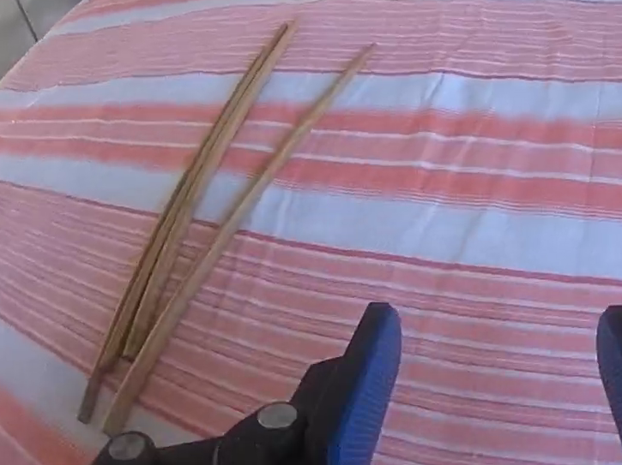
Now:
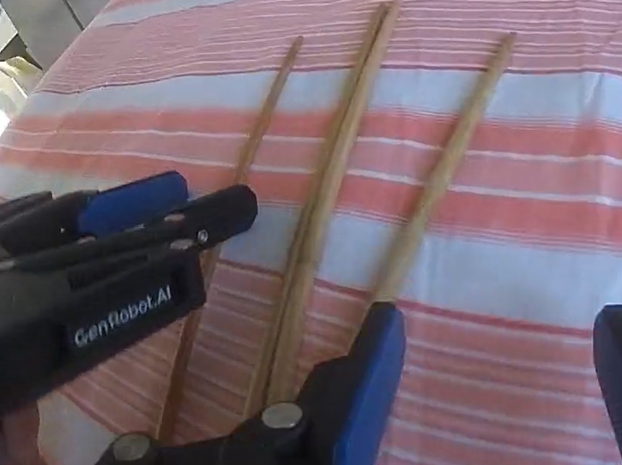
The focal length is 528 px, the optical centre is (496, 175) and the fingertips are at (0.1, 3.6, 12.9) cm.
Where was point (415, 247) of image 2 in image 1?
[261, 196]
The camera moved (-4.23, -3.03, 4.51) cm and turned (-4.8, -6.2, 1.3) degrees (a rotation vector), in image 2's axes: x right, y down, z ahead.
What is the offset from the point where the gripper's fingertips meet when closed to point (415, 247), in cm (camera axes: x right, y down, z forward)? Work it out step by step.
In image 1: (261, 196)
Lens distortion: significant, but it mostly cancels in the depth
Without the rotation = (261, 196) rotated by (4.8, 6.2, -1.3) degrees = (327, 156)
Shift in y = 156 − 247 = -91 px
Pixels from centre = 156 − 175 = -19 px
Depth = (focal length × move down − pixels from centre × move ahead) ÷ shift = (528 × (-3.03) − (-19) × 4.51) ÷ (-91) = (-1599.84 − (-85.69)) ÷ (-91) = -1514.15 ÷ (-91) = 16.6 cm
Right of the camera = (x − centre x) × depth ÷ focal length = (415 − 496) × 16.6 ÷ 528 = -2.5 cm
Down from the camera = (y − centre y) × depth ÷ focal length = (247 − 175) × 16.6 ÷ 528 = 2.3 cm
Offset = (right, down, depth) − fingertips = (-2.5, 2.3, 16.6) − (0.1, 3.6, 12.9) = (-2.6, -1.3, 3.7) cm
Between the fingers? no
